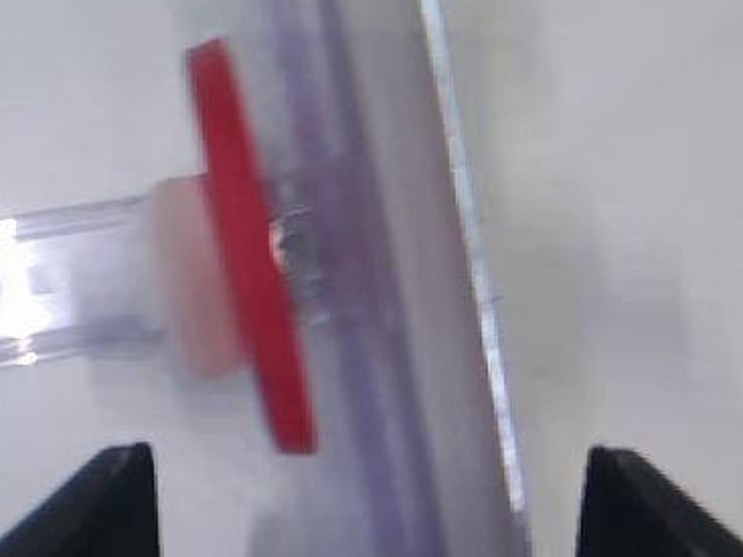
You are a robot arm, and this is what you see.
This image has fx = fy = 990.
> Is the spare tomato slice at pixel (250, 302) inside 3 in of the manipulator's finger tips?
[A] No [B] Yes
[B]
